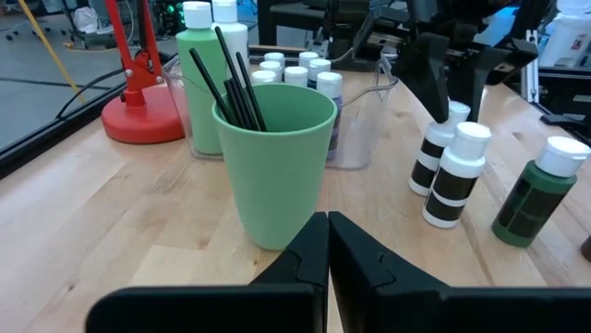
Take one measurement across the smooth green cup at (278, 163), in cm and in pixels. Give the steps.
Real span ≈ 7.4 cm
Endpoints: (229, 177), (327, 151)
Span in pixels = √((327 - 229)² + (177 - 151)²) = 101 px
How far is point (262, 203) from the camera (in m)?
0.22
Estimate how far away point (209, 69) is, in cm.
31.5
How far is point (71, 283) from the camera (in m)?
0.23
